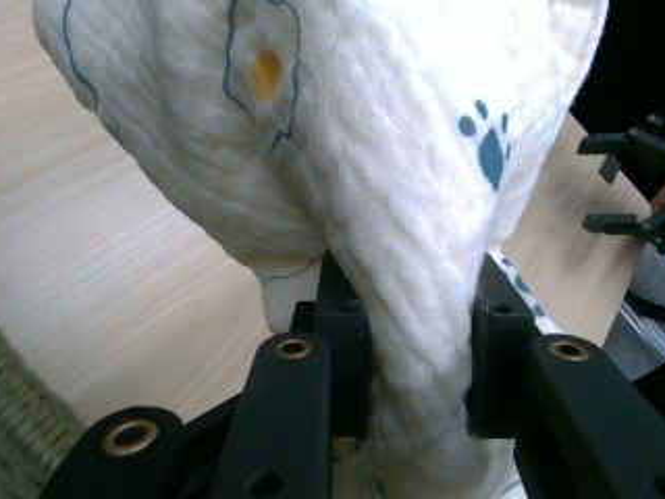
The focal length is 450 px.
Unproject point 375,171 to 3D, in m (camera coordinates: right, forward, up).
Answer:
(0.007, 0.073, 0.013)

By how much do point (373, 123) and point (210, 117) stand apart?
0.035 m

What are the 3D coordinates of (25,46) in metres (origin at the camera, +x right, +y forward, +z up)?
(-0.187, 0.286, 0.124)

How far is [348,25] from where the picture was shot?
69mm

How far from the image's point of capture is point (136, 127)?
0.097 meters

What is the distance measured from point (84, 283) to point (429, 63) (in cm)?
23.9

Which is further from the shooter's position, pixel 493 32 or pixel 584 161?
pixel 584 161

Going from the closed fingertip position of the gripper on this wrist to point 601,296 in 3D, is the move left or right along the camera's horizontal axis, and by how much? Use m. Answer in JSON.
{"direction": "right", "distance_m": 0.241}

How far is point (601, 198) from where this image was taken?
0.474 m

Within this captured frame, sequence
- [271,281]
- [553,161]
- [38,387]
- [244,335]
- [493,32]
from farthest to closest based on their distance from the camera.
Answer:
[553,161] → [244,335] → [38,387] → [271,281] → [493,32]

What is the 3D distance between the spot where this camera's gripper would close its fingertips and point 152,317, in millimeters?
190

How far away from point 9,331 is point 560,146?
50.4 cm

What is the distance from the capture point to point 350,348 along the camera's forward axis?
7.9cm

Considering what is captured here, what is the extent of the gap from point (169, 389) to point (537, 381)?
0.730 feet

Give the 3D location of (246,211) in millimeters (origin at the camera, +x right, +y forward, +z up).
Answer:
(-18, 98, 8)

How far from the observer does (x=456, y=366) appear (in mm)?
80

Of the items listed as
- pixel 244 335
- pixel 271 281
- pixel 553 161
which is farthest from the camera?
pixel 553 161

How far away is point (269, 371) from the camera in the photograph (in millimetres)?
67

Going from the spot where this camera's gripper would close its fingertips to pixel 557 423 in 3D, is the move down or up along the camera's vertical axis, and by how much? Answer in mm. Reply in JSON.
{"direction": "down", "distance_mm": 17}

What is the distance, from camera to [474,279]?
0.268 feet

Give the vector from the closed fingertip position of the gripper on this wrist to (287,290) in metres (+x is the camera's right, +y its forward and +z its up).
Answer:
(-0.029, 0.003, -0.004)

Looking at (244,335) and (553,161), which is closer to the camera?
(244,335)

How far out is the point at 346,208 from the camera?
0.251ft

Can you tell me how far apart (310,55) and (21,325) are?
0.759ft

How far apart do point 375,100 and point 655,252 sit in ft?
6.369

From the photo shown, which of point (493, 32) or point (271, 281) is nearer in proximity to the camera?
point (493, 32)

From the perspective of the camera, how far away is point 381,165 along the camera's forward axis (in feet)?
0.239
